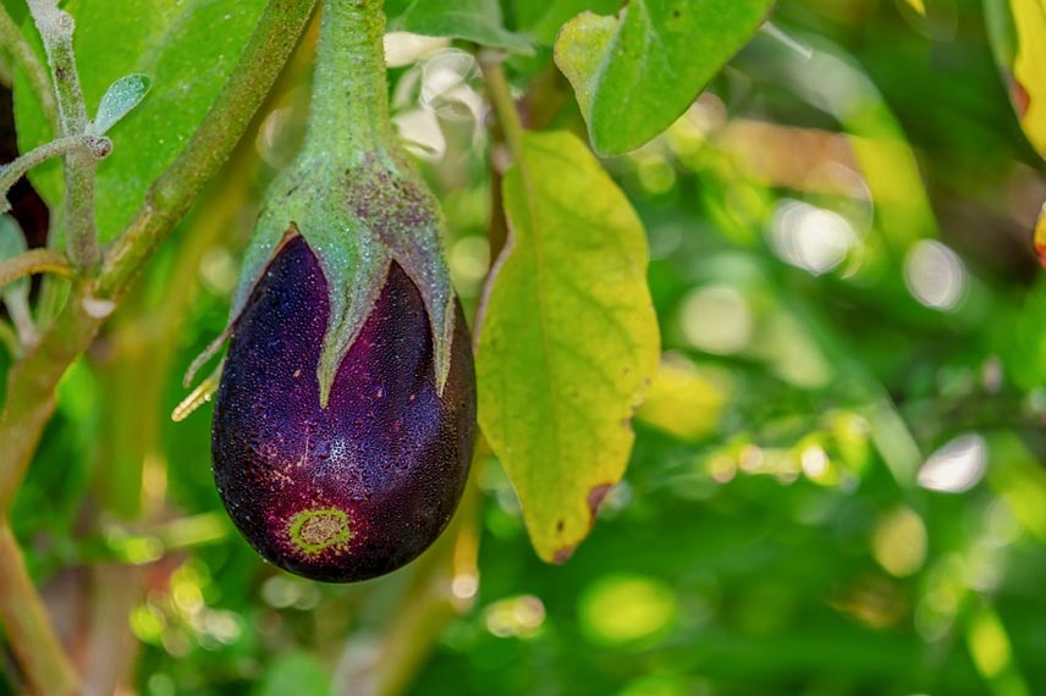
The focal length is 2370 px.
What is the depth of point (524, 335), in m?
0.680
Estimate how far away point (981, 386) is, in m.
0.937
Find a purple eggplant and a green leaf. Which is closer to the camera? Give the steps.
Purple eggplant: at (345, 445), depth ≈ 58.1 cm
Green leaf: at (565, 337), depth ≈ 68.4 cm
Depths: 58.1 < 68.4
Closer to the camera: purple eggplant
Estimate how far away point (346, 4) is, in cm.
58.1
